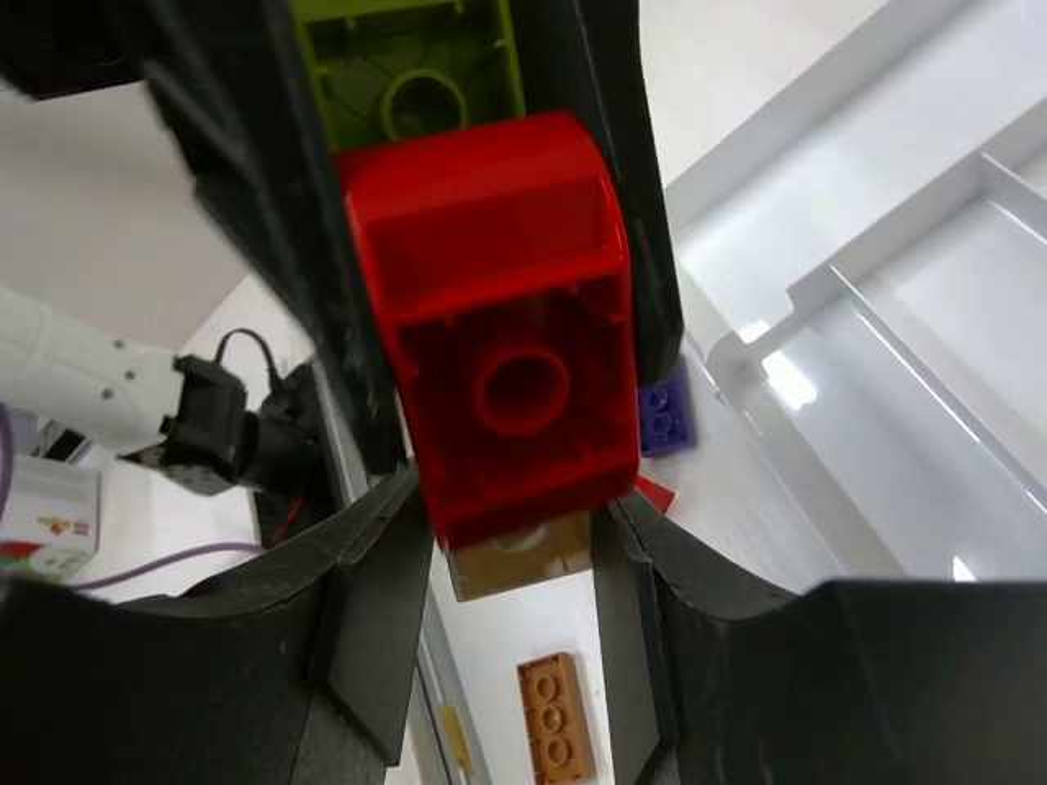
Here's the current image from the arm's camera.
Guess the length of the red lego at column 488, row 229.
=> 56 millimeters
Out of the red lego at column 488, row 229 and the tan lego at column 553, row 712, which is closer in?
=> the red lego
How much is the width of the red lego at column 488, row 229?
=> 31 millimeters
